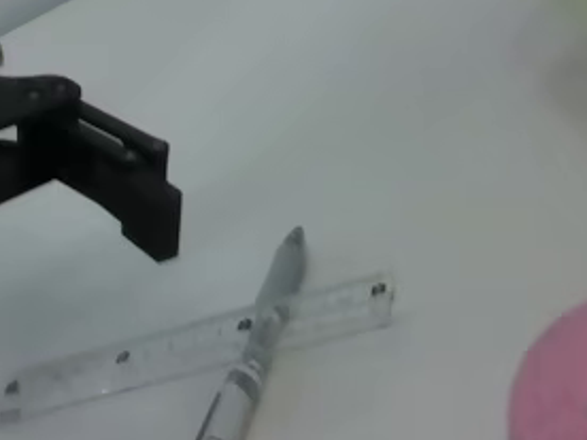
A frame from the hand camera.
How far is the spot at 577,226 from where the picture was taken?
a) 0.28 meters b) 0.45 meters
b

Say the depth of the spot at 477,407.
a) 0.71 meters b) 1.29 meters c) 0.22 meters d) 0.39 meters
d

Which sits in front relative to the camera, the silver pen seen at 241,379 or the spot at 258,249?
a) the silver pen seen at 241,379 b) the spot at 258,249
a

Can you tell me which is farther away, the spot at 37,277 or the spot at 28,156?
a) the spot at 28,156 b) the spot at 37,277
b

How far back from the lens is the spot at 420,232?
a) 0.48 meters b) 0.26 meters c) 0.14 meters d) 0.88 meters
a

Camera distance of the spot at 192,243?
a) 1.16 meters b) 0.53 meters
b

Length of the straight line joining the silver pen seen at 241,379 and the spot at 420,232?
a) 0.05 meters b) 0.10 meters c) 0.35 meters d) 0.19 meters
b

Measure the spot at 577,226 to the spot at 258,249, straight line.
a) 0.13 meters b) 0.08 meters
a

